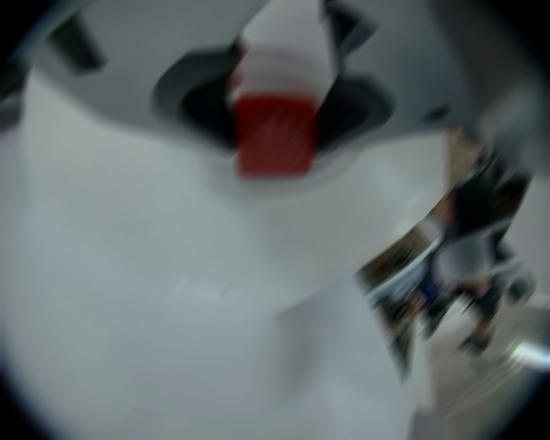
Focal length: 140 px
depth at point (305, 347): 14.6 inches.
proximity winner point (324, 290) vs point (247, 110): Point (247, 110).
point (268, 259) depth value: 9.0 inches.
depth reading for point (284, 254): 8.9 inches.
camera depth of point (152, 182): 4.9 inches.
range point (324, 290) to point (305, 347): 9.8 inches.
